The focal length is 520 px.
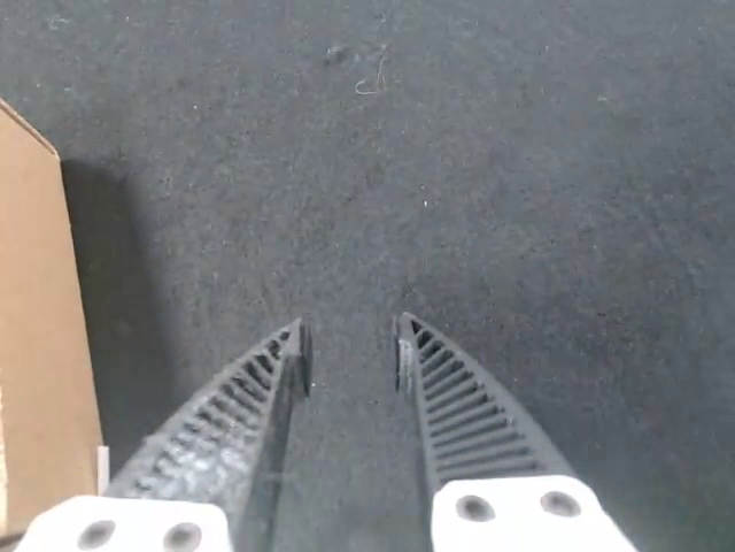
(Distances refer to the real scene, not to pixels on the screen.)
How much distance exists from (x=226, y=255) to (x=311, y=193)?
1.63 inches

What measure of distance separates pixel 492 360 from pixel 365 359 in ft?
0.144

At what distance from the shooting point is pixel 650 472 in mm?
165

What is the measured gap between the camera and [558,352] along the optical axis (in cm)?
17.9

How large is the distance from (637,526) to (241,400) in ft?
0.438

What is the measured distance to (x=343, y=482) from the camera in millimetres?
173

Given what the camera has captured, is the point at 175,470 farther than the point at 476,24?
No

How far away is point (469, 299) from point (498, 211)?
0.122 feet

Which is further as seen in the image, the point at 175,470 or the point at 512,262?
the point at 512,262

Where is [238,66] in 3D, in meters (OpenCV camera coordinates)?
(-0.056, -0.093, 0.238)

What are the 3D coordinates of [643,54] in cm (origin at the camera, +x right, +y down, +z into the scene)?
(11.7, -8.9, 21.6)

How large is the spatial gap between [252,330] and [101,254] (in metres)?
0.071

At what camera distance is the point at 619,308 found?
18.2cm

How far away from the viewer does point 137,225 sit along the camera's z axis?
21.2 centimetres

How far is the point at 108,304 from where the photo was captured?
201 mm

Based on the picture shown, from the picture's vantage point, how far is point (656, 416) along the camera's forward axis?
0.557 ft

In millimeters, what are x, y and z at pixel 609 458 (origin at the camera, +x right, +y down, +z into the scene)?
(80, 60, 167)

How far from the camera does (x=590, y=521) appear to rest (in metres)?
0.076

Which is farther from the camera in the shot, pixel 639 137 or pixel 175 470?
pixel 639 137

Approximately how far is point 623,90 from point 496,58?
0.053 meters

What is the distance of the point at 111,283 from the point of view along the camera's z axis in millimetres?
204
